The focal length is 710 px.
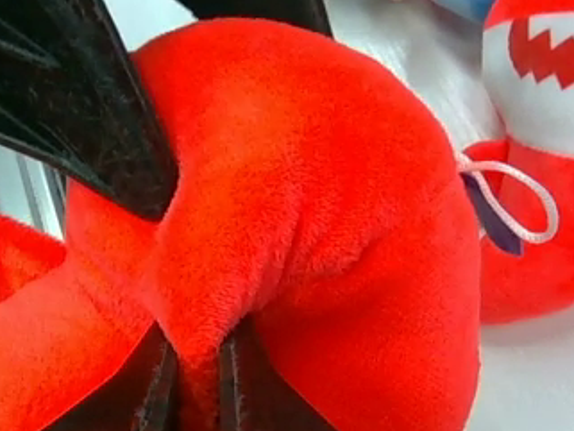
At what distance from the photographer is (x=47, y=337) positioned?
0.474ft

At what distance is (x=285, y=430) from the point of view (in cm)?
8.4

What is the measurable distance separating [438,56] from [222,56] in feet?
0.980

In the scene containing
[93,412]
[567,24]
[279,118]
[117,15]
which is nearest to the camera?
[93,412]

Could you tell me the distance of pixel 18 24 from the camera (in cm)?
13.4

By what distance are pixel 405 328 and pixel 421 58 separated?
30.0 cm

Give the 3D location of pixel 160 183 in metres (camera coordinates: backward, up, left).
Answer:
(-0.140, 0.006, 0.025)

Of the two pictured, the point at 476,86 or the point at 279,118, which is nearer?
the point at 279,118

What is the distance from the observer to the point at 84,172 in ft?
0.483

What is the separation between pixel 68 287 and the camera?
0.497ft

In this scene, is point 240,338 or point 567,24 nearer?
point 240,338

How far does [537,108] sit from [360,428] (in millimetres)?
209

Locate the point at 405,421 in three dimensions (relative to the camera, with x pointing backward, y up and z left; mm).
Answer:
(-159, -46, -26)

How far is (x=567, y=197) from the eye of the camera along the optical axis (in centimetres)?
31.0

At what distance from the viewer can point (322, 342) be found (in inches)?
5.97

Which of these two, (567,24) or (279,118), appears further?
(567,24)

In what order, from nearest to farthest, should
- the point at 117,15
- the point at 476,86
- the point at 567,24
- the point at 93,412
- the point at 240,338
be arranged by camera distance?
1. the point at 93,412
2. the point at 240,338
3. the point at 567,24
4. the point at 476,86
5. the point at 117,15

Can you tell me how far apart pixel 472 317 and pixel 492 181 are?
0.189 meters

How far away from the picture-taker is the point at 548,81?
312 mm

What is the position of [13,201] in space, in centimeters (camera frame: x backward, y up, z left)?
(-48.2, 1.0, 19.2)

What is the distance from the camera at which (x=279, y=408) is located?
3.58 inches

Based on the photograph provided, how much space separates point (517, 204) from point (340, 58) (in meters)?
0.201
